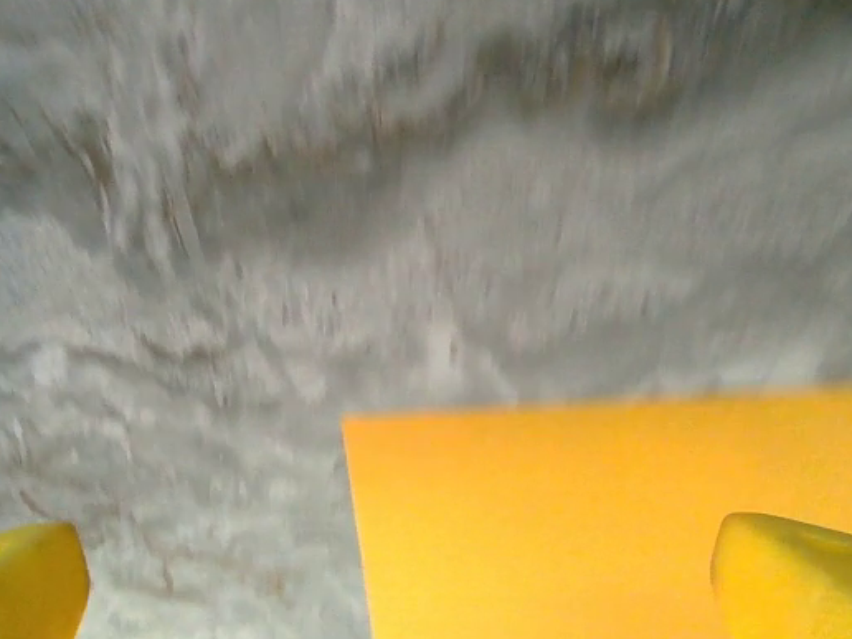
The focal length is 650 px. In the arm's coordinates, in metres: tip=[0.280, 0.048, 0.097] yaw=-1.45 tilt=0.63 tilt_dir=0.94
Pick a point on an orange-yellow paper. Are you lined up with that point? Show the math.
Orange-yellow paper: pixel (535, 540)
Where the gripper would land if lowered straight down: (551, 434)
Error right in the picture ≈ -0.004 m
Error up in the picture ≈ -0.029 m
Picture right, in the arm's axes = (cos(yaw), sin(yaw)) = (cos(-1.45), sin(-1.45)) = (0.121, -0.993)
Picture up, in the arm's axes = (-sin(yaw), cos(yaw)) = (0.993, 0.121)
Move = error right × picture right + error up × picture up = -0.004 × (0.121, -0.993) + (-0.029) × (0.993, 0.121) = (-0.029, 0.000) m
New position = tip + move = (0.280, 0.048) + (-0.029, 0.000) = (0.251, 0.048) m
Distance to move = √((-0.029)² + 0.000²) = 0.029 m
Lined up (within 0.02 m)? 0.029 ≥ 0.02, so no
